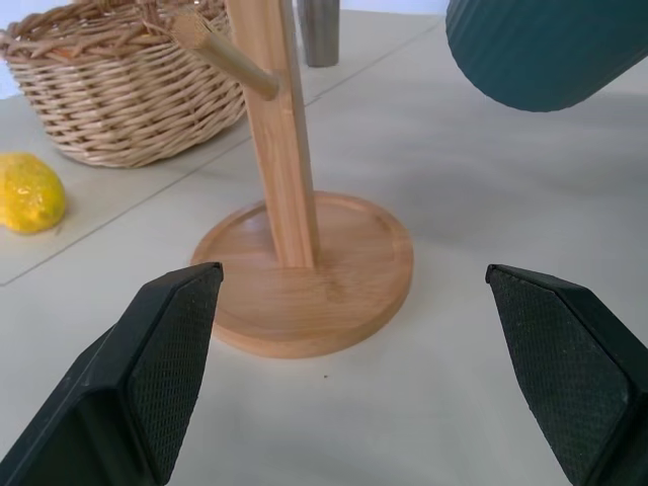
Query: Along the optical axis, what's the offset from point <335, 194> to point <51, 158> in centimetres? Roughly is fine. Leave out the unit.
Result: 11
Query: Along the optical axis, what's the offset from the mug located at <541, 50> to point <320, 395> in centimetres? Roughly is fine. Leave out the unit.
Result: 4
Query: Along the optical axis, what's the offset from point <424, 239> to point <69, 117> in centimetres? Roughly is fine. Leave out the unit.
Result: 7
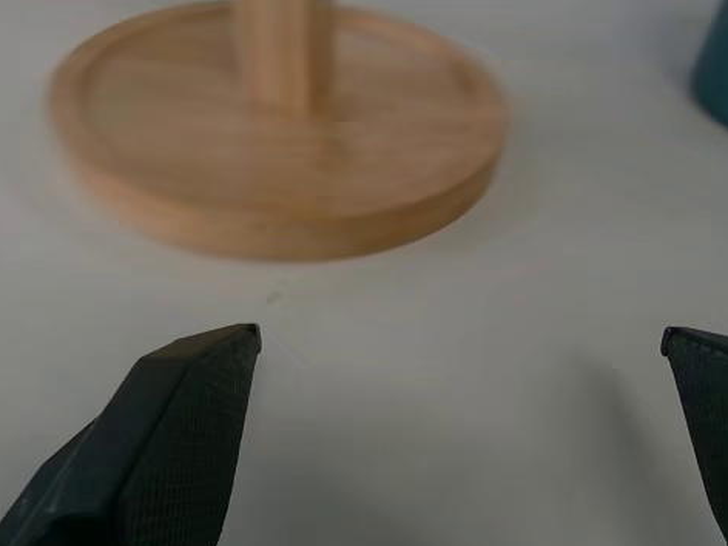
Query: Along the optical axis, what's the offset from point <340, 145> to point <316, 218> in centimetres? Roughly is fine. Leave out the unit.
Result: -2
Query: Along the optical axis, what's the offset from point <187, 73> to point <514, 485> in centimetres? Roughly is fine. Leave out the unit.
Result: -8
